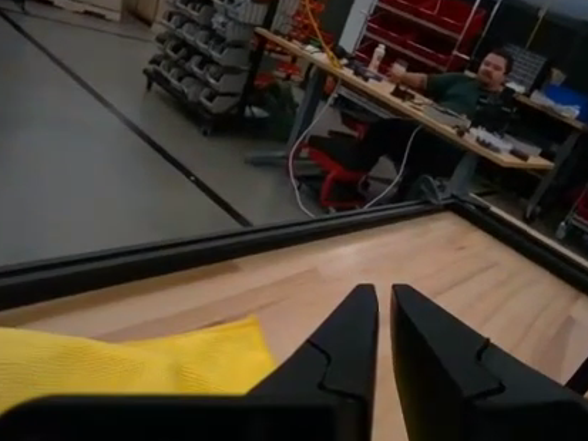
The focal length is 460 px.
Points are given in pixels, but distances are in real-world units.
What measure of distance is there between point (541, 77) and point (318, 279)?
510.9 centimetres

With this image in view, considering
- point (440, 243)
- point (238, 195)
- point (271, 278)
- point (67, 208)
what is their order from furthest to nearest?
point (238, 195), point (67, 208), point (440, 243), point (271, 278)

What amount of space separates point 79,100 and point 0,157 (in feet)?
3.556

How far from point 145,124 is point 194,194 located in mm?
958

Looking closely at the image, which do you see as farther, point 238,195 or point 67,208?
point 238,195

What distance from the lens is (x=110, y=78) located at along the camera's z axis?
3916 mm

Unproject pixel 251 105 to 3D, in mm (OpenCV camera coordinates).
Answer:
(-337, -937, 3867)

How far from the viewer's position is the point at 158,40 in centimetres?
401.7

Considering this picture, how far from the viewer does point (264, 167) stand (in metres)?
3.374

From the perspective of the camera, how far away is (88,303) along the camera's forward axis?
0.326m

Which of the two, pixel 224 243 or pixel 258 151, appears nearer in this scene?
pixel 224 243

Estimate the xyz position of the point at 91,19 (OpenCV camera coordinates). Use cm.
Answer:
(-223.5, -224.9, 546.4)

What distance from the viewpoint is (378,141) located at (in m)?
3.062

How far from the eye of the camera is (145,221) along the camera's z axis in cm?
226.0

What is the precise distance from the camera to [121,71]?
165.71 inches

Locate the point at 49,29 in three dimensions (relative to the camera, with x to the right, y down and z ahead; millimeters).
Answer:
(-2241, -1767, 4558)

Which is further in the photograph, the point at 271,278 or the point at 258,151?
the point at 258,151

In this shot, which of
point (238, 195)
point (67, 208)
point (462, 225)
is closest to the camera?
point (462, 225)

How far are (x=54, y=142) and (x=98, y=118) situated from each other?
546mm

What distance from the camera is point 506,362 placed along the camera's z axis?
64mm

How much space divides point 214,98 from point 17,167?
1.627 meters

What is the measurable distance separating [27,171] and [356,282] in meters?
2.280

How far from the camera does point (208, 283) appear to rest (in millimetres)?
383
